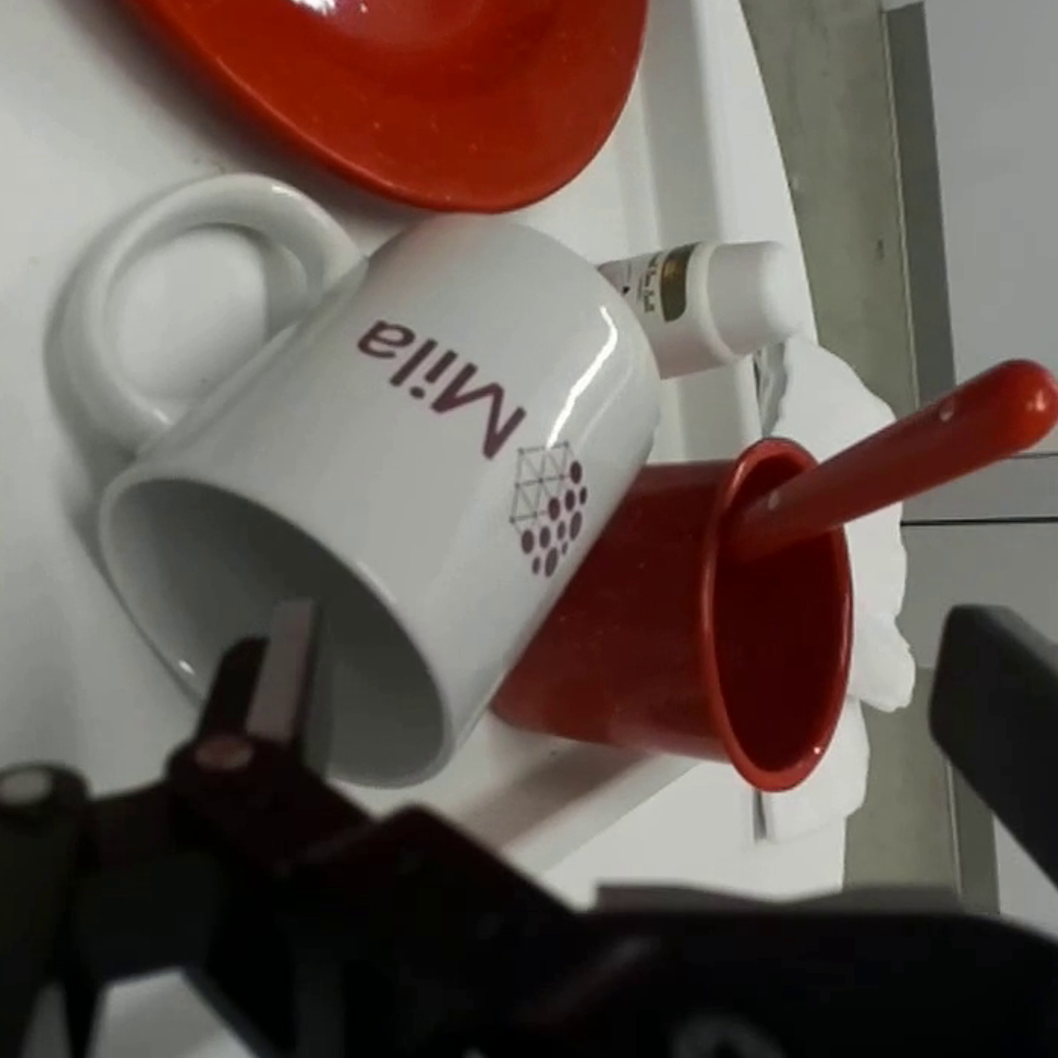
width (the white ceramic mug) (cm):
12
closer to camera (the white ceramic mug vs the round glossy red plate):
white ceramic mug
